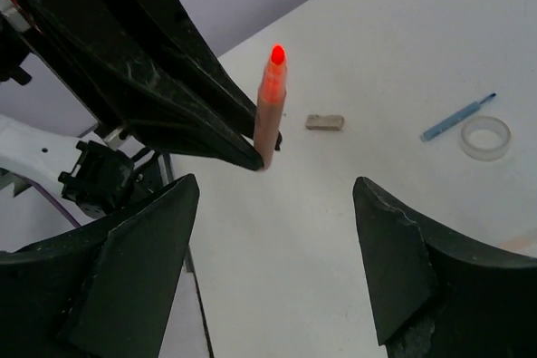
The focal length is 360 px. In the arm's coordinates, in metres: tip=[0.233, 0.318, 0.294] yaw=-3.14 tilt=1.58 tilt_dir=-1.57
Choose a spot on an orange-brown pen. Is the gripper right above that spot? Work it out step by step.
Orange-brown pen: pixel (273, 88)
Going straight down, the gripper lands at: (385, 329)
Offset right in the image ≈ 0.015 m (as if seen from straight overhead; perspective puts the point's pixel left of the landing spot)
Offset up in the image ≈ 0.015 m
Image right, in the arm's axes = (cos(yaw), sin(yaw)) = (cos(-3.14), sin(-3.14)) = (-1.000, -0.002)
Image up, in the arm's axes = (-sin(yaw), cos(yaw)) = (0.002, -1.000)
Move = offset right × image right + offset up × image up = 0.015 × (-1.000, -0.002) + 0.015 × (0.002, -1.000) = (-0.015, -0.015) m
Target = tip + move = (0.233, 0.318) + (-0.015, -0.015) = (0.218, 0.303) m
Distance to move = √((-0.015)² + (-0.015)²) = 0.021 m
Lined up (within 0.02 m)? 0.021 ≥ 0.02, so no
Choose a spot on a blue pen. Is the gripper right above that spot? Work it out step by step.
Blue pen: pixel (465, 112)
Going straight down, the gripper lands at: (385, 329)
Offset right in the image ≈ 0.138 m
Offset up in the image ≈ 0.228 m
Image right, in the arm's axes = (cos(yaw), sin(yaw)) = (cos(-3.14), sin(-3.14)) = (-1.000, -0.002)
Image up, in the arm's axes = (-sin(yaw), cos(yaw)) = (0.002, -1.000)
Move = offset right × image right + offset up × image up = 0.138 × (-1.000, -0.002) + 0.228 × (0.002, -1.000) = (-0.138, -0.228) m
Target = tip + move = (0.233, 0.318) + (-0.138, -0.228) = (0.095, 0.090) m
Distance to move = √((-0.138)² + (-0.228)²) = 0.267 m
Lined up (within 0.02 m)? 0.267 ≥ 0.02, so no
